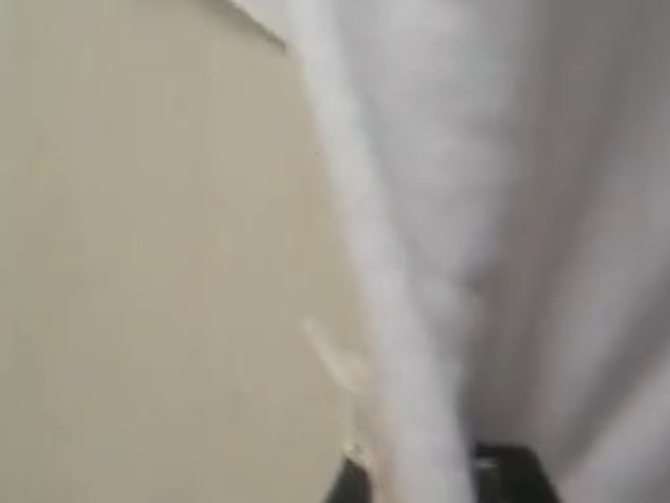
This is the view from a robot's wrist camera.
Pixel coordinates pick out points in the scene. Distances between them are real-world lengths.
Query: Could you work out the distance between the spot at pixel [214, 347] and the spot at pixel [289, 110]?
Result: Around 9.8 centimeters
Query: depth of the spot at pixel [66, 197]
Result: Around 46.2 centimeters
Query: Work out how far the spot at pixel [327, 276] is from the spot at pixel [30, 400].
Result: Around 16.1 centimeters
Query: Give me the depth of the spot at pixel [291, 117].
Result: Around 39.9 centimeters
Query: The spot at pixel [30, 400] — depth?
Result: Around 50.2 centimeters
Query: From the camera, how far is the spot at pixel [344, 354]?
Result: Around 41.0 centimeters
